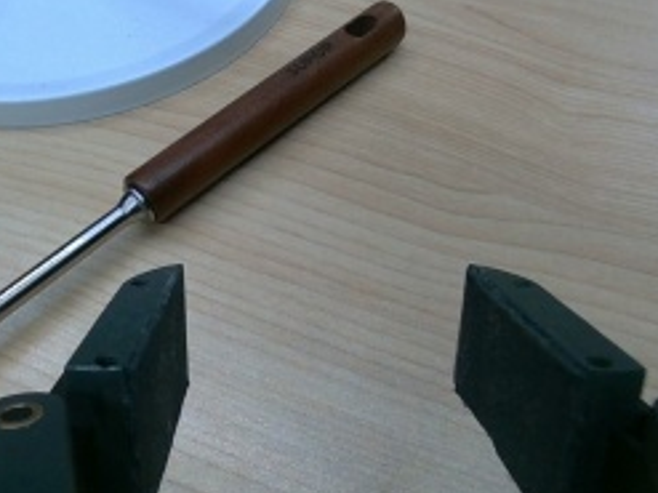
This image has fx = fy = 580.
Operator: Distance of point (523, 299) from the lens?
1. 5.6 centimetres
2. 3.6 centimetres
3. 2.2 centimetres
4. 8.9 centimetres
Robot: 4
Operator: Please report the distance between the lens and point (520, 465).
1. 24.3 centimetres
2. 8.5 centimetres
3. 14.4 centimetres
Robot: 2
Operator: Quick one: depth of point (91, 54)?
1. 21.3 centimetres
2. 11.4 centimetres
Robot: 1
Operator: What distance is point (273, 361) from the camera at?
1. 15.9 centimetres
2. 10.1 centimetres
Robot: 1
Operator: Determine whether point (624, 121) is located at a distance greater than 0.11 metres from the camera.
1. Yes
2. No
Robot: 1
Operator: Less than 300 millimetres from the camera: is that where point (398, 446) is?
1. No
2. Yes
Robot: 2
